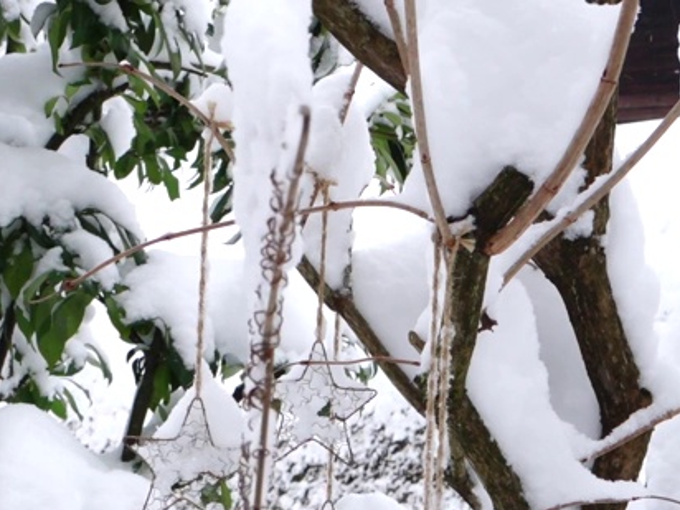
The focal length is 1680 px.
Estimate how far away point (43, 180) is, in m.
3.164
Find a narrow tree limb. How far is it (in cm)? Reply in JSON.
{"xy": [391, 375], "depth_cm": 233.5}
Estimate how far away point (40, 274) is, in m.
3.031
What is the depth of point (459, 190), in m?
1.880
